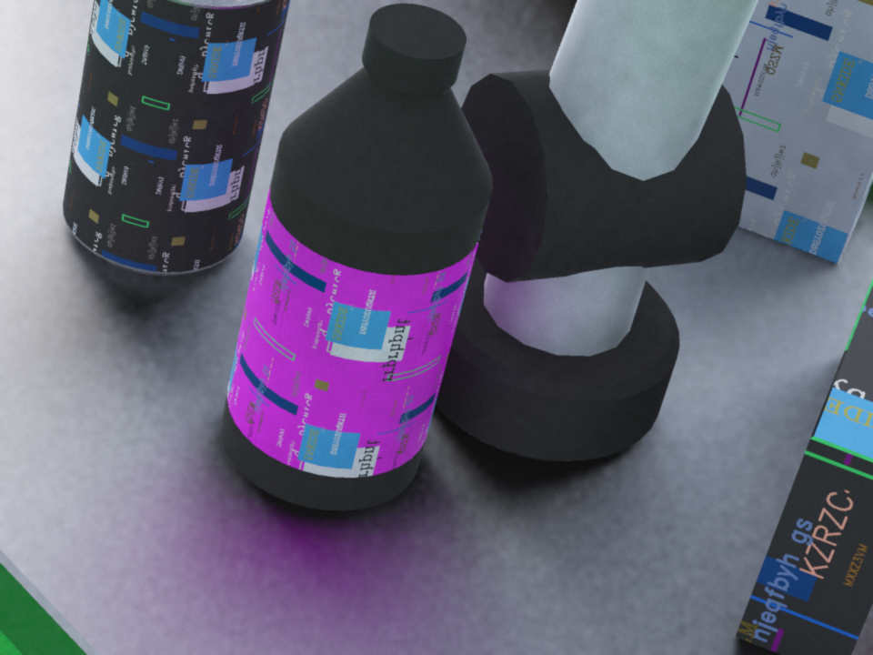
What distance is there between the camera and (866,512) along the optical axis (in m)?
0.888

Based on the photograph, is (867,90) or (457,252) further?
(867,90)

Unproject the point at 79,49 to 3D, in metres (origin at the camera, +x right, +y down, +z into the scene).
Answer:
(-0.140, -0.109, 1.119)

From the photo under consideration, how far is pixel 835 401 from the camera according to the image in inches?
35.25

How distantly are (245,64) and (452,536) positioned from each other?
175 millimetres

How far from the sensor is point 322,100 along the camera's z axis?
0.890m

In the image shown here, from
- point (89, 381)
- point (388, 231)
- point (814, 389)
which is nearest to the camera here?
point (388, 231)

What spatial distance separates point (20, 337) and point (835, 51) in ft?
1.052

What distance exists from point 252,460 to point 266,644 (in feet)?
0.250

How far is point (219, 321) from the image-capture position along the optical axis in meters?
1.006

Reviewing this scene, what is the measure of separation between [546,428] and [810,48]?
0.196 m

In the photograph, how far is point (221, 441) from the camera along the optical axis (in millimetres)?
957

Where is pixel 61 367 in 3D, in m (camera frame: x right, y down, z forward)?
(-0.128, 0.014, 0.969)

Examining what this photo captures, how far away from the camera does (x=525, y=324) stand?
0.970 meters

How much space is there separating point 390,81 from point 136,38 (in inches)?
5.19

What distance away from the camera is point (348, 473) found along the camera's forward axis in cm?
93.2

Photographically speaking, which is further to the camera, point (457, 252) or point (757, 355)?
point (757, 355)

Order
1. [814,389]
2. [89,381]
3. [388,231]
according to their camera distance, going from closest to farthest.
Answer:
1. [388,231]
2. [89,381]
3. [814,389]

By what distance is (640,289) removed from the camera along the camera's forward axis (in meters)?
0.978

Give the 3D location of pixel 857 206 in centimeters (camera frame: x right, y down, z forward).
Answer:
(16.2, -4.6, 109.3)

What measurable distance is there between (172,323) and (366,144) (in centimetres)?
16.0

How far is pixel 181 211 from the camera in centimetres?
99.7
